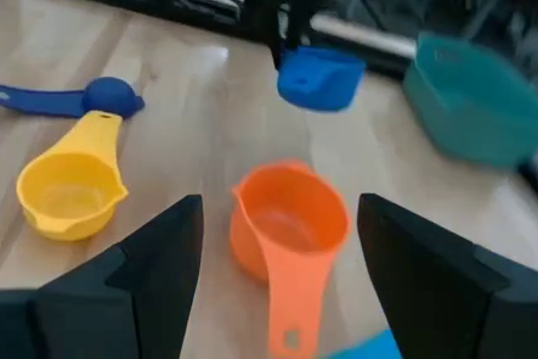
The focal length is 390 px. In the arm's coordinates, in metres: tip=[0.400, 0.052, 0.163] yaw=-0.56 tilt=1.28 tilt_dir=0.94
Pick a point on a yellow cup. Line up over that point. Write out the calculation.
Yellow cup: at (71, 189)
Spot straight below the gripper: below the image
Error right in the image ≈ -0.104 m
Error up in the image ≈ 0.132 m
Image right, in the arm's axes = (cos(yaw), sin(yaw)) = (cos(-0.56), sin(-0.56)) = (0.847, -0.531)
Image up, in the arm's axes = (-sin(yaw), cos(yaw)) = (0.531, 0.847)
Move = error right × image right + error up × image up = -0.104 × (0.847, -0.531) + 0.132 × (0.531, 0.847) = (-0.018, 0.167) m
New position = tip + move = (0.400, 0.052) + (-0.018, 0.167) = (0.382, 0.219) m
Distance to move = √((-0.018)² + 0.167²) = 0.168 m
Lined up before the move (within 0.02 m)? 0.168 ≥ 0.02, so no
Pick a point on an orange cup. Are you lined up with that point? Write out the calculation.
Orange cup: at (289, 218)
Spot straight below the gripper: below the image
Error right in the image ≈ 0.068 m
Error up in the image ≈ 0.143 m
Image right, in the arm's axes = (cos(yaw), sin(yaw)) = (cos(-0.56), sin(-0.56)) = (0.847, -0.531)
Image up, in the arm's axes = (-sin(yaw), cos(yaw)) = (0.531, 0.847)
Move = error right × image right + error up × image up = 0.068 × (0.847, -0.531) + 0.143 × (0.531, 0.847) = (0.134, 0.085) m
New position = tip + move = (0.400, 0.052) + (0.134, 0.085) = (0.534, 0.137) m
Distance to move = √(0.134² + 0.085²) = 0.159 m
Lined up (within 0.02 m)? 0.159 ≥ 0.02, so no
